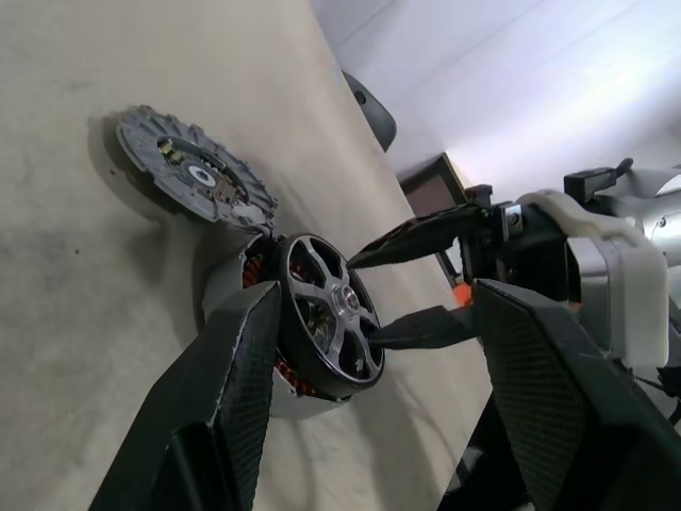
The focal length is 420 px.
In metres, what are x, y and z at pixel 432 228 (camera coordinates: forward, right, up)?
(0.211, 0.045, 0.014)

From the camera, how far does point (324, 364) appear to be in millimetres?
178

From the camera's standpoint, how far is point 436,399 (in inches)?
14.04

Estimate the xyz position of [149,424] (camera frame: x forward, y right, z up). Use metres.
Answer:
(0.060, -0.028, -0.024)

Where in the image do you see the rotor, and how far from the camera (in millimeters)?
[330,319], 198 millimeters

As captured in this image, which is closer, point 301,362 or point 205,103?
point 301,362

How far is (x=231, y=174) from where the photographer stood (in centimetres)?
23.5

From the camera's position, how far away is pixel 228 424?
0.064 m

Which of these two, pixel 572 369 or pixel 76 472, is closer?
pixel 572 369

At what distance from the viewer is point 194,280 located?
7.45 inches

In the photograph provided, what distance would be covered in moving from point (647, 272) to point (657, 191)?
9.1cm

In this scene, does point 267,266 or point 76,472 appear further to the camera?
point 267,266

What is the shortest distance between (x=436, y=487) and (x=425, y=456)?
0.021 metres

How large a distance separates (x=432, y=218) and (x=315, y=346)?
88mm

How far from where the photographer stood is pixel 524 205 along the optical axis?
0.710 ft

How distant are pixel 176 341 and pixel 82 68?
0.458 feet

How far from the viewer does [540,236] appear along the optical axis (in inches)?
7.79

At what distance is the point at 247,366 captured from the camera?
0.246 feet
